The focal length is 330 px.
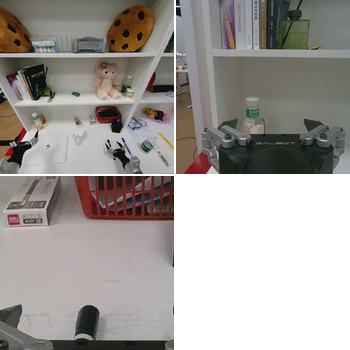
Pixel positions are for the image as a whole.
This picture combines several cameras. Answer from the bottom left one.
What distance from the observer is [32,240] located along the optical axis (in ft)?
1.260

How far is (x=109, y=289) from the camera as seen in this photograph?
298 mm

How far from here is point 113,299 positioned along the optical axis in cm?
28.5

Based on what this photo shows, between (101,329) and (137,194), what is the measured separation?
0.651 feet

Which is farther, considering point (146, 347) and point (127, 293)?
point (127, 293)

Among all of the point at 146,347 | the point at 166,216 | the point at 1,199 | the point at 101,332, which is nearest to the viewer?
the point at 146,347

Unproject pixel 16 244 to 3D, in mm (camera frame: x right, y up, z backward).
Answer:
(-82, 21, -378)

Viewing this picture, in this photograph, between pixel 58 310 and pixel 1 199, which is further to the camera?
pixel 1 199

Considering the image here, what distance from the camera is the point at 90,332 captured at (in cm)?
23.4

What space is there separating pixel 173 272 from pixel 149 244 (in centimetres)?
5.6

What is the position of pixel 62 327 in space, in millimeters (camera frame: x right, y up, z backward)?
(-19, -50, -260)

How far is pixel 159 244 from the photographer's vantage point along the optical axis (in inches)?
14.11

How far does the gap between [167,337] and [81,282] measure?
0.097 meters

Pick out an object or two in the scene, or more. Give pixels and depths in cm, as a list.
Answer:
- black pen (88, 322): 24.0 cm

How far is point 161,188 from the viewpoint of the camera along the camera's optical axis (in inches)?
15.10

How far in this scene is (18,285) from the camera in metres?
0.311

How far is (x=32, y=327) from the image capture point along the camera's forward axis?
26.1 cm

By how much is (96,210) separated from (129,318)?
0.186 meters
